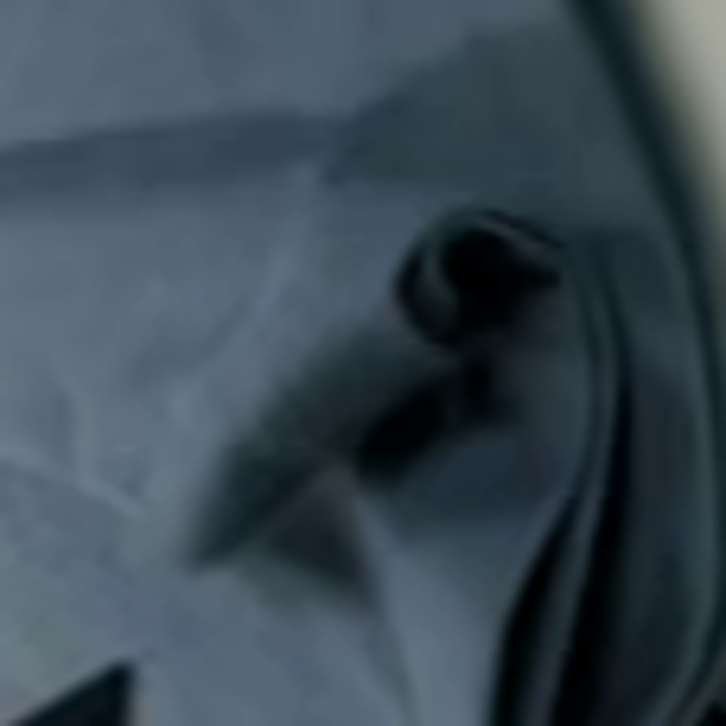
Does point column 149, row 659 lie farther from the camera than point column 468, row 499? Reply YES or NO.
Answer: YES.
Can you estimate how far point column 66, row 703 is from point column 417, row 442 in centimeters?
Answer: Approx. 5.7cm.
Point column 417, row 442 is how far from the camera in centimeters?
Answer: Approx. 19.5cm.
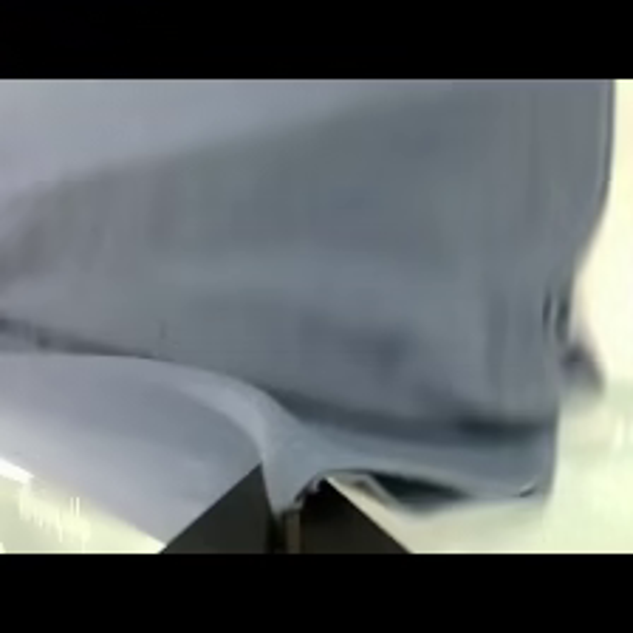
Does point column 238, row 512 lie farther from the camera than point column 552, row 165? Reply YES or NO.
Answer: NO.
Can you estimate how far point column 594, row 241 is from point column 583, row 399 in centimeters?
Answer: Approx. 5.4cm.
Point column 600, row 388 is how far from the camera in centimeters?
Answer: Approx. 21.8cm.
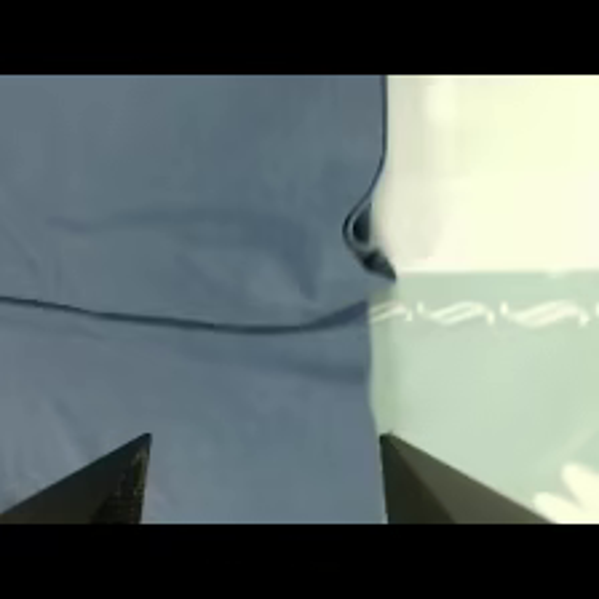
Does point column 276, row 209 lie farther from the camera than point column 279, row 461? Reply YES or NO.
Answer: NO.
Can you estimate how far point column 41, row 354 is from point column 252, row 319 in centimeters?
Answer: Approx. 18.0cm.
Point column 41, row 354 is how far from the camera in centimeters?
Answer: Approx. 42.7cm.
